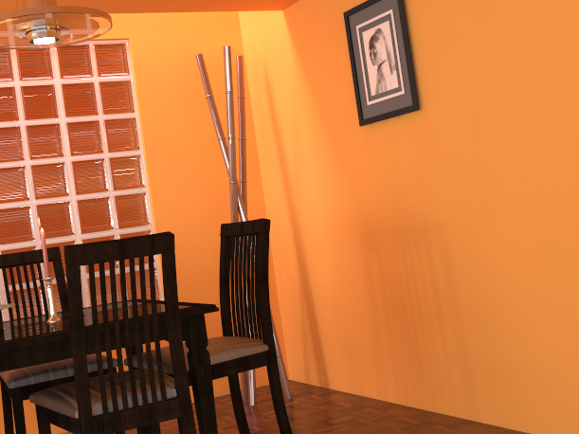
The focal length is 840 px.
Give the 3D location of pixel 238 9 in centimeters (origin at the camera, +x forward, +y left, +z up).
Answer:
(362, 22, 90)

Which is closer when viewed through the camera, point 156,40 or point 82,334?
point 82,334

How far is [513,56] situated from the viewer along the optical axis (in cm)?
264

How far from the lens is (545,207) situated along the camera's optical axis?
261cm

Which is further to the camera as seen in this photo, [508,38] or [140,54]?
[140,54]

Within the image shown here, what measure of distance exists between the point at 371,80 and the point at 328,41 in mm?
357

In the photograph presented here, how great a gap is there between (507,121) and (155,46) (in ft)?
6.08

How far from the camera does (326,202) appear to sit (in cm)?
366

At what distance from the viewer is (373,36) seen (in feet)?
10.5

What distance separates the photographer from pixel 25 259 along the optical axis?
3071 mm

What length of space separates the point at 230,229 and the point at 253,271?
0.66 ft

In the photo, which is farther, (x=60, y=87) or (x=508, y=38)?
(x=60, y=87)

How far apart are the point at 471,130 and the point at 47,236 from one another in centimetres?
187

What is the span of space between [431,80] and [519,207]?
1.88 feet

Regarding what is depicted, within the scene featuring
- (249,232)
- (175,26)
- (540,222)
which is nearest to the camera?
(540,222)

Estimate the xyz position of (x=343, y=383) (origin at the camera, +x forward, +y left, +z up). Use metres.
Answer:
(3.72, -0.23, -0.73)

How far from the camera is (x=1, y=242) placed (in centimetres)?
351

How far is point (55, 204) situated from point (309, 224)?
1135mm

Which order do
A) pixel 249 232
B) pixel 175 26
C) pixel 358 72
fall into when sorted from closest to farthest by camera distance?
pixel 249 232
pixel 358 72
pixel 175 26

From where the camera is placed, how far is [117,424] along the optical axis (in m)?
2.06

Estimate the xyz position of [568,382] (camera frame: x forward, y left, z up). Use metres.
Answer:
(2.63, -0.83, -0.50)

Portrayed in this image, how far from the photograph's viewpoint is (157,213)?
152 inches

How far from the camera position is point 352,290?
3573 mm
